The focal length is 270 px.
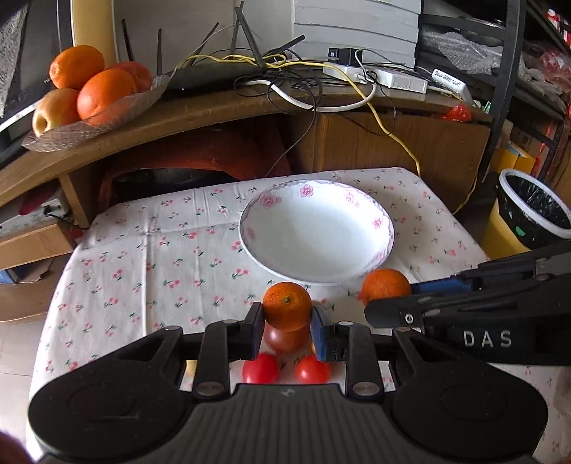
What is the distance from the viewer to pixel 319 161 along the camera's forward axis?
1.424 ft

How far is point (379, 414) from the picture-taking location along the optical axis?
0.047 m

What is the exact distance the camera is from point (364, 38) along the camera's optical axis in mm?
545

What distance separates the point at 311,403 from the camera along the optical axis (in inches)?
2.09

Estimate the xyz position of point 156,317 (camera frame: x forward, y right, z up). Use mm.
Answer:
(249, -136, -74)

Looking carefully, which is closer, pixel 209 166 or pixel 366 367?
pixel 366 367

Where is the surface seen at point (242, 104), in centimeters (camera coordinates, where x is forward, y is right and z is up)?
(31.4, -5.8, 19.0)

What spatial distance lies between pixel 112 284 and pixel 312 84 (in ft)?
1.372

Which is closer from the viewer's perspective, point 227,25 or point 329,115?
point 329,115

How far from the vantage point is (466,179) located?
0.534 metres

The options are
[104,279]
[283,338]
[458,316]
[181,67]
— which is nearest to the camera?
[458,316]

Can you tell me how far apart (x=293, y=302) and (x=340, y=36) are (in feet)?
2.365

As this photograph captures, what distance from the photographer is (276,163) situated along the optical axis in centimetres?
50.9

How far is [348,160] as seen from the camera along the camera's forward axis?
1.430 ft

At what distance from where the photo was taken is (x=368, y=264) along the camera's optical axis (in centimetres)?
28.3

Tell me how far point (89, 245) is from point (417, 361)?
412 millimetres

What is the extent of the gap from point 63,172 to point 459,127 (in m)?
0.715

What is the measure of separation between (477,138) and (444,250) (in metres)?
0.363

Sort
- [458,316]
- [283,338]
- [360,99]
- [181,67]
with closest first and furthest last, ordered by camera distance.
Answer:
[458,316] < [283,338] < [360,99] < [181,67]

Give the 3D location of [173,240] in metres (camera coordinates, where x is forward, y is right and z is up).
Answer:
(0.329, -0.148, 0.009)

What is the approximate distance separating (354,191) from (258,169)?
194mm

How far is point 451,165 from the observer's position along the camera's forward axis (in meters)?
0.493

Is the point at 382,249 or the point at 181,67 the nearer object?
the point at 382,249
